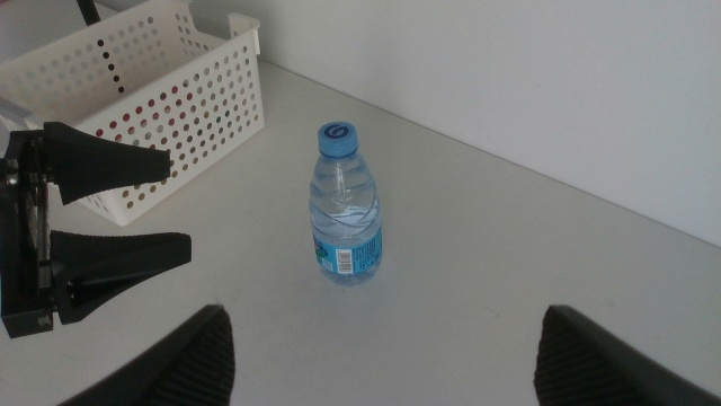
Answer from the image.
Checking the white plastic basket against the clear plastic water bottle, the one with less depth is the clear plastic water bottle.
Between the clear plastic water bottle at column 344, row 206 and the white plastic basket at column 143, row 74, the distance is 43 cm.
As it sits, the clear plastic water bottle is 16 cm tall.
